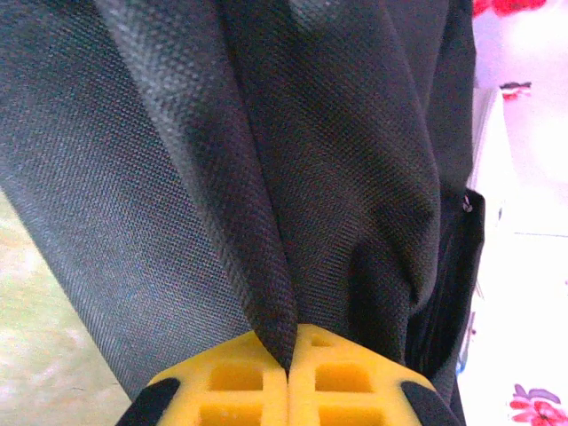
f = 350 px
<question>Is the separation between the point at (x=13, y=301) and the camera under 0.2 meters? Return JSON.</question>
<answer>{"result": true}</answer>
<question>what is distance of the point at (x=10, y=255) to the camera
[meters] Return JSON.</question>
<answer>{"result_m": 0.138}</answer>
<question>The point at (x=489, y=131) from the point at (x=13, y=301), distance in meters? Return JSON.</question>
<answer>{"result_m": 0.434}</answer>
